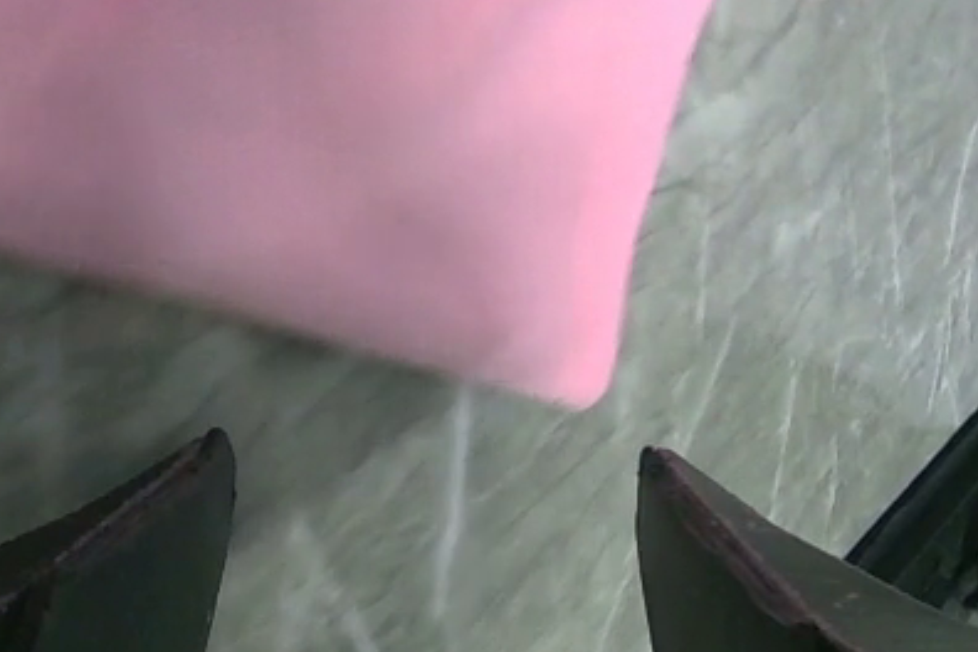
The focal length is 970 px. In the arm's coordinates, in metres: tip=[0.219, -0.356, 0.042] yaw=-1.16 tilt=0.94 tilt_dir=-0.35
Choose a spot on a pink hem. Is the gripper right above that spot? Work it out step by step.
Pink hem: at (228, 25)
Where the gripper would land: (325, 419)
Gap right in the picture ≈ -0.016 m
Gap up in the picture ≈ 0.065 m
Picture right, in the arm's axes = (cos(yaw), sin(yaw)) = (cos(-1.16), sin(-1.16)) = (0.399, -0.917)
Picture up, in the arm's axes = (-sin(yaw), cos(yaw)) = (0.917, 0.399)
Move = gap right × picture right + gap up × picture up = -0.016 × (0.399, -0.917) + 0.065 × (0.917, 0.399) = (0.053, 0.041) m
Goal = tip + move = (0.219, -0.356) + (0.053, 0.041) = (0.272, -0.315) m
Distance to move = √(0.053² + 0.041²) = 0.067 m
Lined up (within 0.02 m)? 0.067 ≥ 0.02, so no
